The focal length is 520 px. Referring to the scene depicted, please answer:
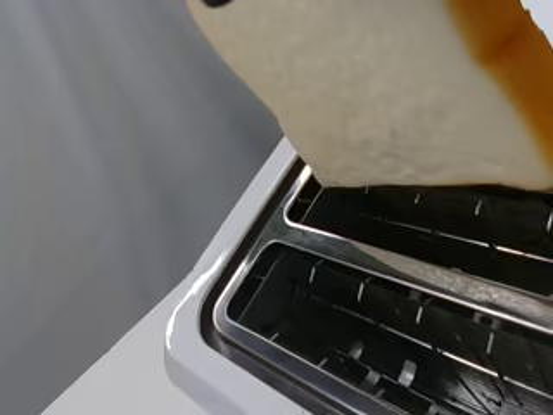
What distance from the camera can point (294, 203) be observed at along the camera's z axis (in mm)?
225

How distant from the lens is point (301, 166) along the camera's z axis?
238mm

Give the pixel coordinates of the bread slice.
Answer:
(387, 95)

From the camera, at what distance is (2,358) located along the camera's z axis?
0.58m

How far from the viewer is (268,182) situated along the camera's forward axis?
24.1 centimetres
